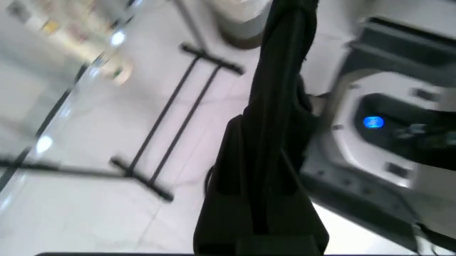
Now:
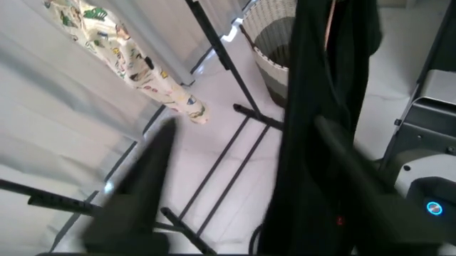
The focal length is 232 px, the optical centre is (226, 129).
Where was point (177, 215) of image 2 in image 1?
[129, 162]
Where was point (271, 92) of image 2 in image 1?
[221, 29]
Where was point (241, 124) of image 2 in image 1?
[190, 65]
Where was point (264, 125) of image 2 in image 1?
[215, 66]
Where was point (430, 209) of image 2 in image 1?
[370, 123]
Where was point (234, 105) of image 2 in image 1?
[182, 45]
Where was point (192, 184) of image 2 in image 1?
[142, 131]
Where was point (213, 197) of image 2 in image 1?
[165, 142]
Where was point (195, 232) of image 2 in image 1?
[150, 177]
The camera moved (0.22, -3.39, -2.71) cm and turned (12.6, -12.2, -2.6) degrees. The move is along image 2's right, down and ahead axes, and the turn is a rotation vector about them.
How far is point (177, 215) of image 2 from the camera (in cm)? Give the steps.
Match in image 1: (129, 162)
Lens distortion: small
Without the rotation = (129, 162) rotated by (-12.6, 12.2, 2.6) degrees = (177, 209)
Parallax in y = 209 − 215 = -6 px, too small to triangulate
Depth by eye ≈ 123.5 cm
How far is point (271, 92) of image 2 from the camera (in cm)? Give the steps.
Match in image 1: (221, 29)
Lens distortion: small
Without the rotation = (221, 29) rotated by (-12.6, 12.2, 2.6) degrees = (273, 85)
Parallax in y = 85 − 92 = -7 px, too small to triangulate
Depth by eye ≈ 121.4 cm
